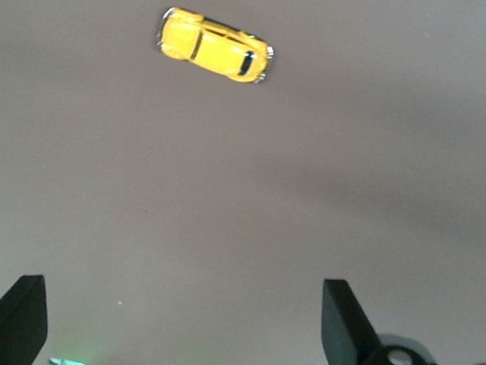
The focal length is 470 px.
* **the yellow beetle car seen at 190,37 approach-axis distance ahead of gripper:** 29.6 cm
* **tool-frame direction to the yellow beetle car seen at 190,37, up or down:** up
